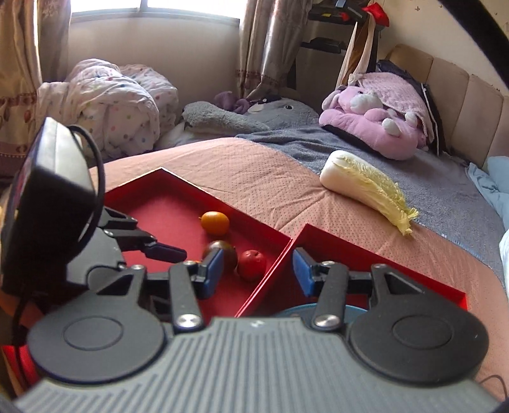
less depth (the red tray @ (167,205) vs the red fruit @ (251,266)):
The red fruit.
distance between the red tray @ (167,205) and the red fruit @ (251,266):
0.167 m.
breadth of the red fruit @ (251,266):
0.031 m.
